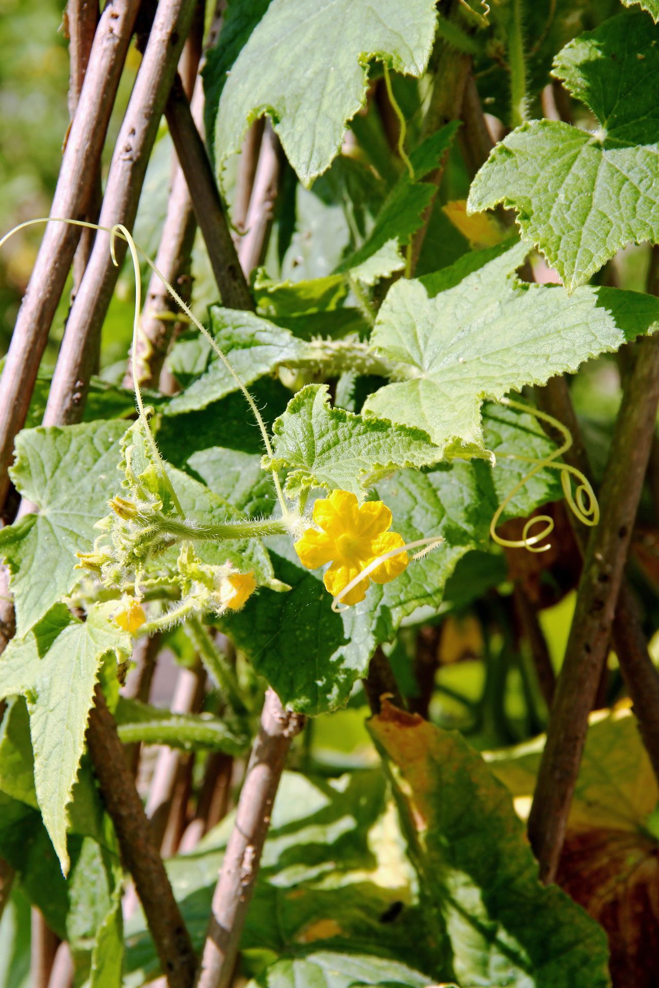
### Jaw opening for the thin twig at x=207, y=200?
0.6 inches.

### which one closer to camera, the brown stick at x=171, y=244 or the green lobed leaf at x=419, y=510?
The green lobed leaf.

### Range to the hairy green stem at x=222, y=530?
22.5 inches.

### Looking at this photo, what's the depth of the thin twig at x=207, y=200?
27.4 inches.

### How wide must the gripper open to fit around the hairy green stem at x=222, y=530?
0.3 inches.

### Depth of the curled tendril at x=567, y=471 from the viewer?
25.5 inches.

